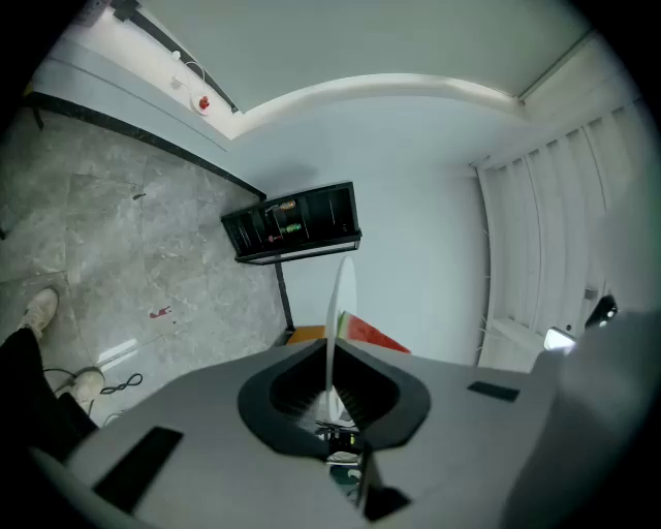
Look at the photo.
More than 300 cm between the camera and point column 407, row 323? nope
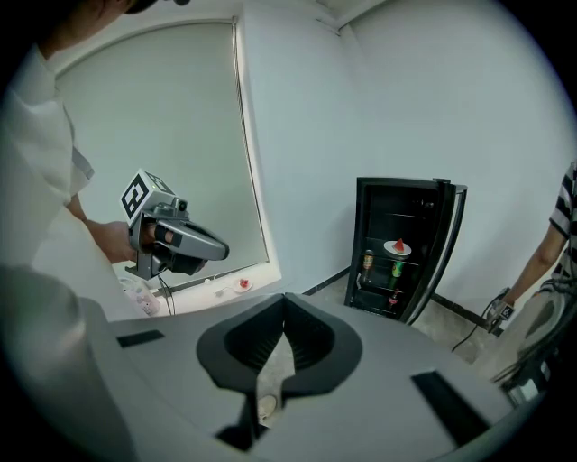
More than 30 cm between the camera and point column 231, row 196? yep
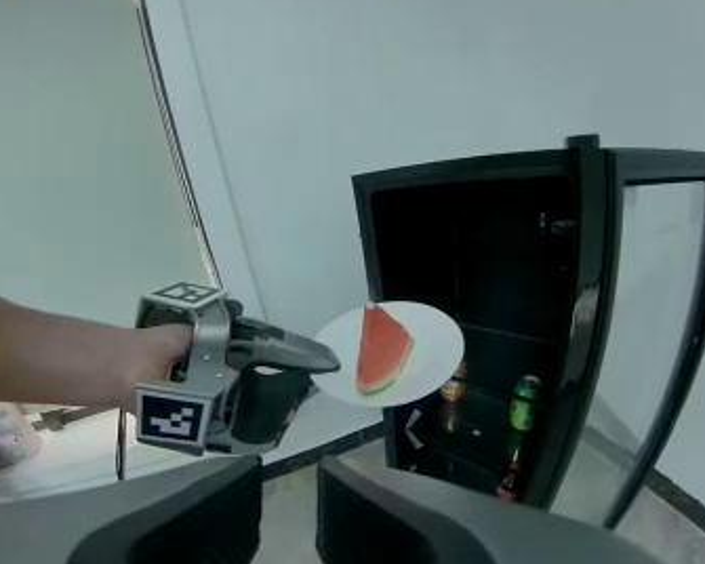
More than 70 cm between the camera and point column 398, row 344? nope
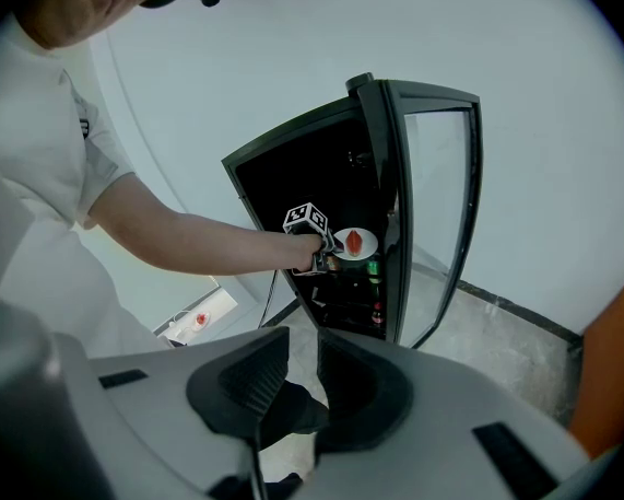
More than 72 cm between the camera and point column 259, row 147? nope
